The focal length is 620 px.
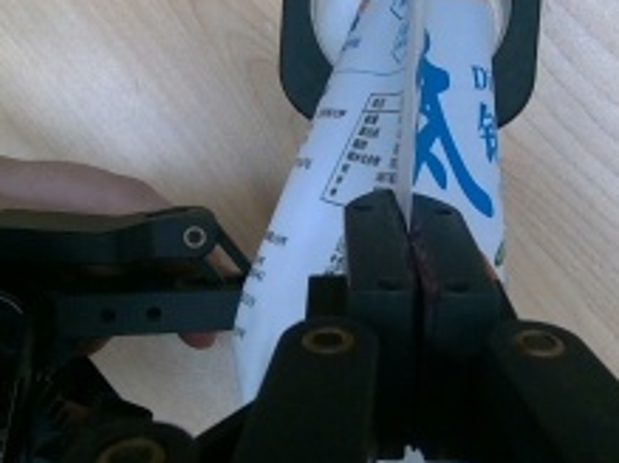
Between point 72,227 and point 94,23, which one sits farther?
point 94,23

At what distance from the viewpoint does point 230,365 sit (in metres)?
0.27

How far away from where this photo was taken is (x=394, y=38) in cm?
13.9

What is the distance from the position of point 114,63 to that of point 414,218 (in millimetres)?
209

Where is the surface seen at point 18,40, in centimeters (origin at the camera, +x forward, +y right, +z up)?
(27.7, -12.8, 8.4)

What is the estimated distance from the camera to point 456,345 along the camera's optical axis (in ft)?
0.26

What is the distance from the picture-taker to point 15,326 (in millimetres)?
135

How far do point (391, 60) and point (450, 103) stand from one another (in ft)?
0.06

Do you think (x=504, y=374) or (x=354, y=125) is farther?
(x=354, y=125)

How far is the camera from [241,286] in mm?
142

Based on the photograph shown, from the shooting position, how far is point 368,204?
0.11m

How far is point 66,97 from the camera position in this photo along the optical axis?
0.27 m

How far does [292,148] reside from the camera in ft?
0.86

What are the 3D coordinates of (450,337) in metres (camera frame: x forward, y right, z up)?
(0.077, 0.018, -0.013)

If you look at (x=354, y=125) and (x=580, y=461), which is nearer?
(x=580, y=461)

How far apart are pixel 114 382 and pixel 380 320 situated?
0.739ft

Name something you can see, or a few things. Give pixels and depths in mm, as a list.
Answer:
- black square holder (521,1): 167 mm

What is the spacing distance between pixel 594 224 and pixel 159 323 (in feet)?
0.60
